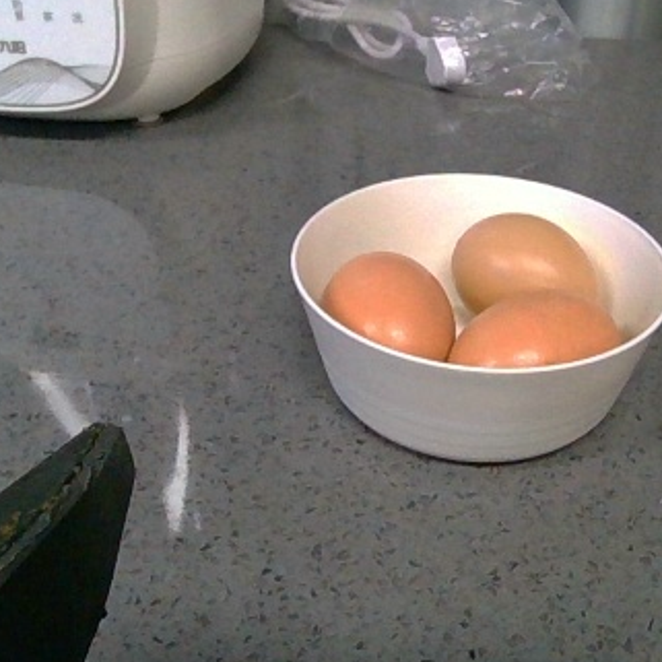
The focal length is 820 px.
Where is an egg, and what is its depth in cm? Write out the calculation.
Location: (384, 295)
Edges: (337, 272), (454, 330)
Size in the image = √((454 − 337)² + (330 − 272)²) = 131 px
Physical size ≈ 4.1 cm
Distance = focal length × physical size / size in the image = 820 × 4.1 / 131 = 25.7 cm
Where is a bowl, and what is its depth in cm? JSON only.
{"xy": [438, 409], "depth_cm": 22.6}
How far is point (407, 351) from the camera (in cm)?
24.1
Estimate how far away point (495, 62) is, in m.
0.529
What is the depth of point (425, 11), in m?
0.546
